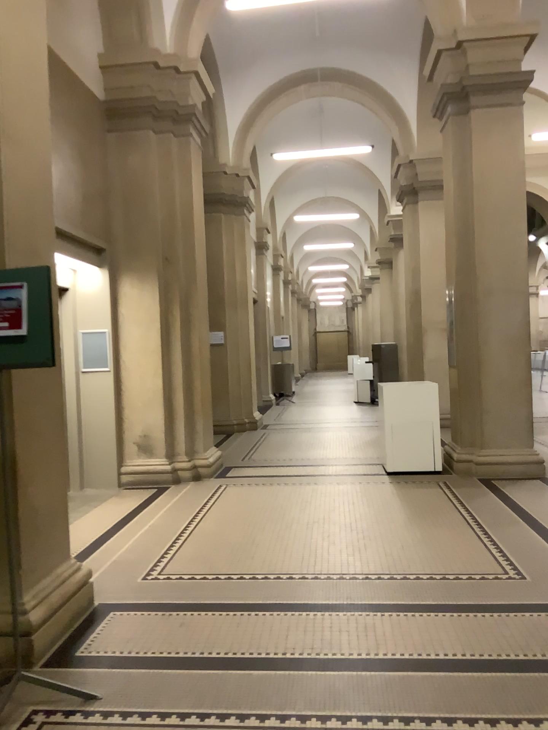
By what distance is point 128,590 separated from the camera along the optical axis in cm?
369

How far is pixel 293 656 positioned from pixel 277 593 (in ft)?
2.42

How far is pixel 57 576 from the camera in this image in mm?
3246

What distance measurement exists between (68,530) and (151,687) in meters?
1.27

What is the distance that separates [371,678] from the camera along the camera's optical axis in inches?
103

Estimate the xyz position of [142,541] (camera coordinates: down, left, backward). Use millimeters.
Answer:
(1349, 997, -4562)

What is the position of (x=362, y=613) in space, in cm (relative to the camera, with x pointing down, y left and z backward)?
(135, -47, -327)

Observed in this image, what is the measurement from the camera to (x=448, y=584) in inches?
141

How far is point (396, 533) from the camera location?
448 cm

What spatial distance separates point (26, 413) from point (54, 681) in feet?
3.99

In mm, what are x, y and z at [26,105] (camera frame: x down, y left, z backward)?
(-1268, 1228, -2982)

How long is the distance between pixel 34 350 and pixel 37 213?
40.0 inches

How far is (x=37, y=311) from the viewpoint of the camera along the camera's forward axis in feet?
7.88

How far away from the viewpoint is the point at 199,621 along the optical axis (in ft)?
10.6

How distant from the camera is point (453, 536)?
436 centimetres

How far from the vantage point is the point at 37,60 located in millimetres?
3066

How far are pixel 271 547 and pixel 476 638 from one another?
171cm
